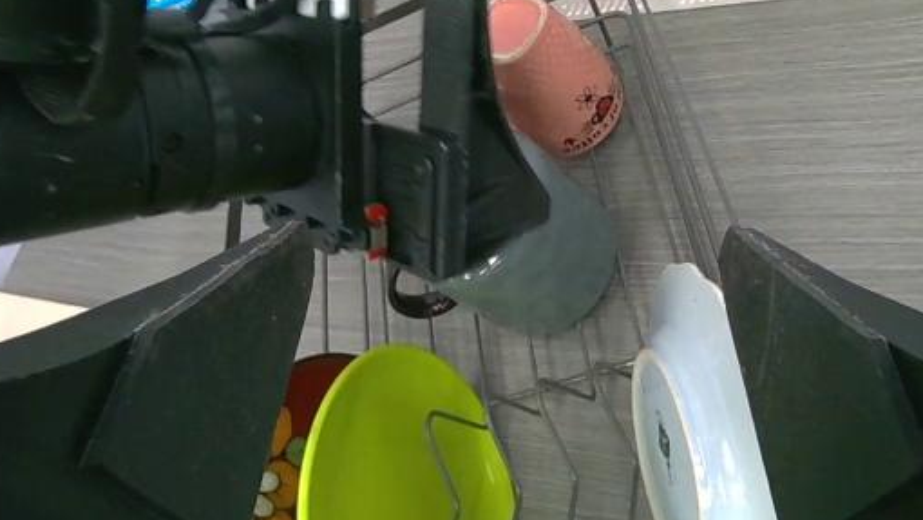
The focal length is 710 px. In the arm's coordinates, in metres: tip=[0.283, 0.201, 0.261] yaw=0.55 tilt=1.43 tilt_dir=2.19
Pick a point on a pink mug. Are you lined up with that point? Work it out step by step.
Pink mug: pixel (561, 89)
Where the gripper would land if it went straight down: (679, 383)
Gap right in the picture ≈ -0.054 m
Gap up in the picture ≈ 0.164 m
Picture right, in the arm's axes = (cos(yaw), sin(yaw)) = (cos(0.55), sin(0.55)) = (0.853, 0.523)
Picture up, in the arm's axes = (-sin(yaw), cos(yaw)) = (-0.523, 0.853)
Move = gap right * picture right + gap up * picture up = -0.054 * (0.853, 0.523) + 0.164 * (-0.523, 0.853) = (-0.132, 0.112) m
Goal = tip + move = (0.283, 0.201) + (-0.132, 0.112) = (0.151, 0.313) m
Distance to move = sqrt((-0.132)^2 + 0.112^2) = 0.173 m
Lined up (within 0.02 m)? 0.173 >= 0.02, so no
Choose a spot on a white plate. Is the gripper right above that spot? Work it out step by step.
White plate: pixel (701, 464)
Where the gripper would land if it went straight down: (679, 383)
Gap right in the picture ≈ 0.005 m
Gap up in the picture ≈ -0.026 m
Picture right, in the arm's axes = (cos(yaw), sin(yaw)) = (cos(0.55), sin(0.55)) = (0.853, 0.523)
Picture up, in the arm's axes = (-sin(yaw), cos(yaw)) = (-0.523, 0.853)
Move = gap right * picture right + gap up * picture up = 0.005 * (0.853, 0.523) + (-0.026) * (-0.523, 0.853) = (0.018, -0.020) m
Goal = tip + move = (0.283, 0.201) + (0.018, -0.020) = (0.301, 0.181) m
Distance to move = sqrt(0.018^2 + (-0.020)^2) = 0.027 m
Lined up (within 0.02 m)? 0.027 >= 0.02, so no
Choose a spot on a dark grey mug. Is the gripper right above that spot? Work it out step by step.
Dark grey mug: pixel (549, 278)
Where the gripper would land if it went straight down: (679, 383)
Gap right in the picture ≈ -0.066 m
Gap up in the picture ≈ 0.064 m
Picture right, in the arm's axes = (cos(yaw), sin(yaw)) = (cos(0.55), sin(0.55)) = (0.853, 0.523)
Picture up, in the arm's axes = (-sin(yaw), cos(yaw)) = (-0.523, 0.853)
Move = gap right * picture right + gap up * picture up = -0.066 * (0.853, 0.523) + 0.064 * (-0.523, 0.853) = (-0.090, 0.020) m
Goal = tip + move = (0.283, 0.201) + (-0.090, 0.020) = (0.193, 0.221) m
Distance to move = sqrt((-0.090)^2 + 0.020^2) = 0.092 m
Lined up (within 0.02 m)? 0.092 >= 0.02, so no
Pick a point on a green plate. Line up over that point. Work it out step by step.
Green plate: pixel (375, 506)
Where the gripper would land if it went straight down: (679, 383)
Gap right in the picture ≈ -0.128 m
Gap up in the picture ≈ -0.035 m
Picture right, in the arm's axes = (cos(yaw), sin(yaw)) = (cos(0.55), sin(0.55)) = (0.853, 0.523)
Picture up, in the arm's axes = (-sin(yaw), cos(yaw)) = (-0.523, 0.853)
Move = gap right * picture right + gap up * picture up = -0.128 * (0.853, 0.523) + (-0.035) * (-0.523, 0.853) = (-0.091, -0.097) m
Goal = tip + move = (0.283, 0.201) + (-0.091, -0.097) = (0.192, 0.104) m
Distance to move = sqrt((-0.091)^2 + (-0.097)^2) = 0.133 m
Lined up before moving (within 0.02 m)? 0.133 >= 0.02, so no
